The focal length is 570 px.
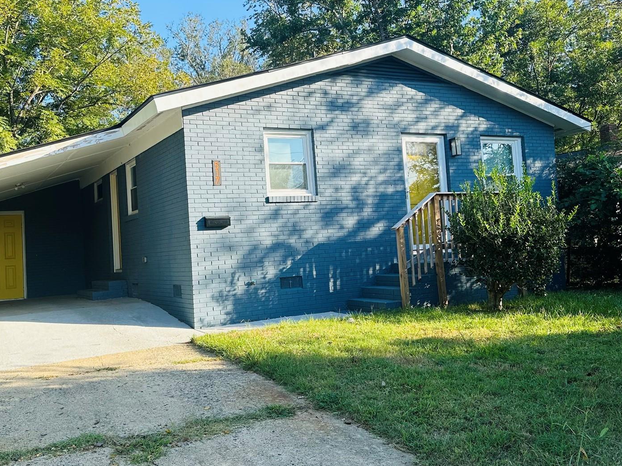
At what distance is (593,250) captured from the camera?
1112cm

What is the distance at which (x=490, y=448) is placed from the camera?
353 cm

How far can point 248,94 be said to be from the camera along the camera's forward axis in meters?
8.65

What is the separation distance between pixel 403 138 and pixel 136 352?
5.89m

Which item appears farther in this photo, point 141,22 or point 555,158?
point 141,22

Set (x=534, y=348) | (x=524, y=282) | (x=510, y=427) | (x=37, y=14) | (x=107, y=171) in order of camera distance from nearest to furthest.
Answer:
(x=510, y=427) < (x=534, y=348) < (x=524, y=282) < (x=107, y=171) < (x=37, y=14)

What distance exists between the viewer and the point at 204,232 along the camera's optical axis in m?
8.15

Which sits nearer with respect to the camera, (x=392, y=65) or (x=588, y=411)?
(x=588, y=411)

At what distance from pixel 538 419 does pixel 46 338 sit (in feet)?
20.7

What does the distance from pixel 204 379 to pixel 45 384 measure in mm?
1612

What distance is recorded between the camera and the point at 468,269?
8.37m

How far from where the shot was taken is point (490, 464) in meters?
3.32

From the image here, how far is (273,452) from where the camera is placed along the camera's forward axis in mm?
3705

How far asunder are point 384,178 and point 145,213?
4.25 meters

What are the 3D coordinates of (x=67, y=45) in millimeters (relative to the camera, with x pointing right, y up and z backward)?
(-8362, 6429, -18900)

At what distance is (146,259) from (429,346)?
5.80 m

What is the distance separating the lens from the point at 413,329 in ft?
23.2

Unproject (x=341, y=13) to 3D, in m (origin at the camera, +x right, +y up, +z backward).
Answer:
(1.24, 9.12, -23.47)

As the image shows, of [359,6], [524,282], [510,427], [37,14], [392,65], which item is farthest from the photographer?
[359,6]

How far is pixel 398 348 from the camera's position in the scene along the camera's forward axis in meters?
6.06

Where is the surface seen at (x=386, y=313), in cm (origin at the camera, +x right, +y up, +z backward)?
(108, -116, -830)

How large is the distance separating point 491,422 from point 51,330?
21.0 feet

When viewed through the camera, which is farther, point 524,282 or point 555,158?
point 555,158
